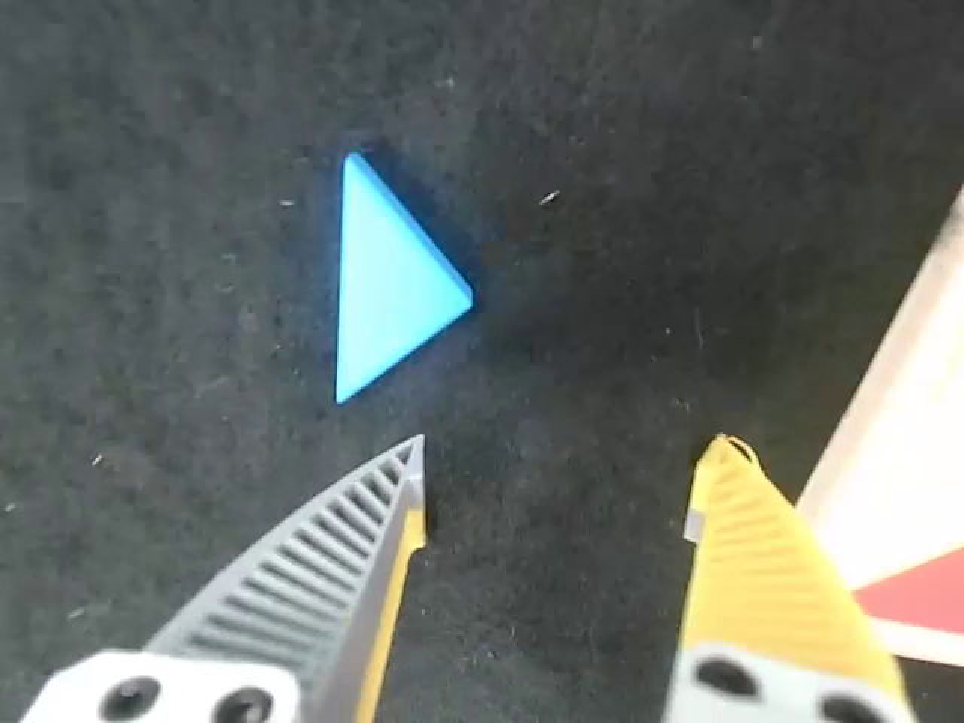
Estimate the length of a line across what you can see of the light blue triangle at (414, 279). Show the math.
True size ≈ 2.3 cm
Edges: (339, 277), (466, 281)
Size in the image = √((466 - 339)² + (281 - 277)²) = 127 px
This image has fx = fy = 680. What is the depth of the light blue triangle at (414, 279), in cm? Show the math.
Depth = focal length · true size / size in the image = 680 · 2.3 / 127 = 12.3 cm
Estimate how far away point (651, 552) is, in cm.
16.1
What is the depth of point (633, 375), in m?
0.139
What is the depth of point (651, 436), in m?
0.146
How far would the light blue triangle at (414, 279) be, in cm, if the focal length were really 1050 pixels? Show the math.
Depth = focal length · true size / size in the image = 1050 · 2.3 / 127 = 19.0 cm
